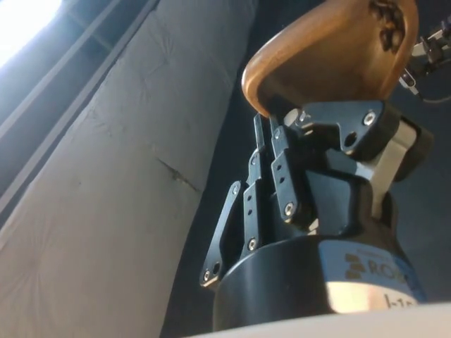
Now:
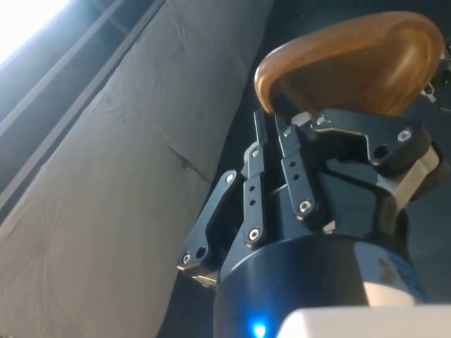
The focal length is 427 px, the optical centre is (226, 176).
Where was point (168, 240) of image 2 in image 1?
[161, 253]
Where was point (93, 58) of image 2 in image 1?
[77, 75]
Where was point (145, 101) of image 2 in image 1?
[132, 114]
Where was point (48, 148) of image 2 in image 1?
[35, 166]
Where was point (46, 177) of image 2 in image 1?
[34, 195]
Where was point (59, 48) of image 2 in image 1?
[42, 66]
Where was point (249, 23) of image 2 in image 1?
[232, 34]
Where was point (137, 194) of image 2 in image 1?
[127, 208]
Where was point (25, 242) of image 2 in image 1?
[15, 262]
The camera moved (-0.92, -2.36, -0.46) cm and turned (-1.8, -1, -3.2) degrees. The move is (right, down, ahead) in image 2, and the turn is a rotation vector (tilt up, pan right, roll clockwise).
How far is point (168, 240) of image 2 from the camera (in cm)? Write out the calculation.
In image 1: (161, 253)
Lens distortion: small
Corrected for the turn = (161, 253) rotated by (1.8, 1, 3.2) degrees = (165, 236)
Parallax in y = 236 - 240 = -4 px, too small to triangulate
Depth: about 211.9 cm
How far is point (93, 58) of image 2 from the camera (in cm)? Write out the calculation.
In image 1: (77, 75)
Lens distortion: small
Corrected for the turn = (77, 75) rotated by (1.8, 1, 3.2) degrees = (90, 53)
Parallax in y = 53 - 58 = -5 px, too small to triangulate
Depth: about 213.9 cm
